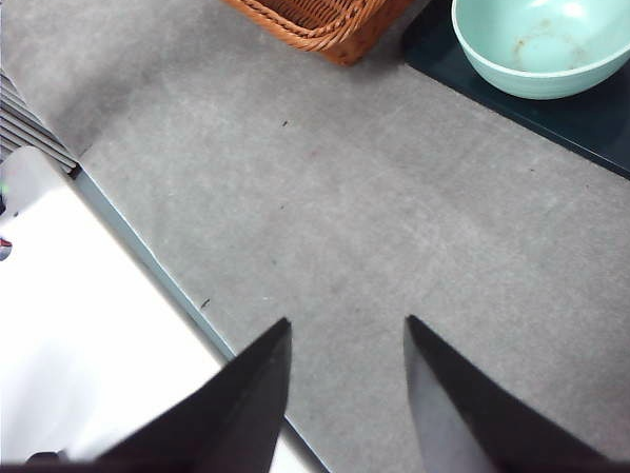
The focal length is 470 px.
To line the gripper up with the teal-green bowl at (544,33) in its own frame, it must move 7.2 cm up.
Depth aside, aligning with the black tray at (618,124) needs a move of 17.4 cm to the right and 1.8 cm up.
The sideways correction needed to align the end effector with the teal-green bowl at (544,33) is 14.3 cm to the right.
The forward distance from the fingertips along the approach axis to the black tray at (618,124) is 20.1 cm.
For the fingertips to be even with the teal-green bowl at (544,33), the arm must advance 26.6 cm.
